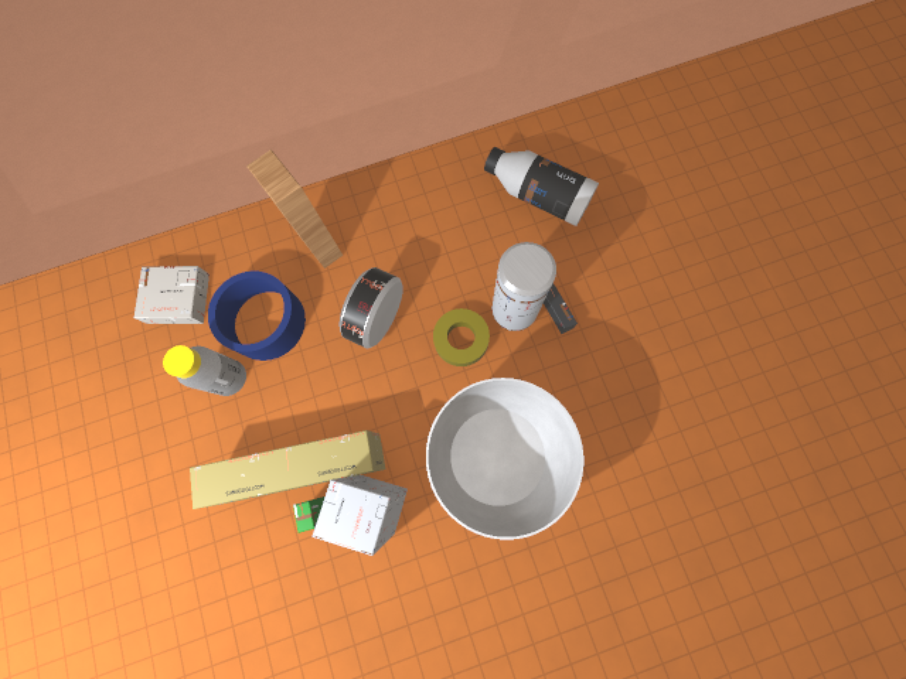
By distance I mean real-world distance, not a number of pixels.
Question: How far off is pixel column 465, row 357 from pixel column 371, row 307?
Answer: 12.0 cm

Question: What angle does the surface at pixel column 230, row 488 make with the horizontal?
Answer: 0°

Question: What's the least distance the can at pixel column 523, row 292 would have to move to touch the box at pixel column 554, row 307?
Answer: 0.7 cm

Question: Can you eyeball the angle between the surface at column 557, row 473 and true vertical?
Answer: 14°

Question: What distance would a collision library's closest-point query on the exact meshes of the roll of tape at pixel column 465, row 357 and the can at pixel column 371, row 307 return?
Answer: 4.9 cm

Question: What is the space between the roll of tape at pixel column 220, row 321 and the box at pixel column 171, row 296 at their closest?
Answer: 3.0 cm

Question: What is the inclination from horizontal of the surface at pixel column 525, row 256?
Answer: 0°

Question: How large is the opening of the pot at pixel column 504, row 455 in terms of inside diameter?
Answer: 13.5 cm

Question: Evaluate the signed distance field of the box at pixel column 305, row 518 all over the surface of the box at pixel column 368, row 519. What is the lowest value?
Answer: 1.7 cm

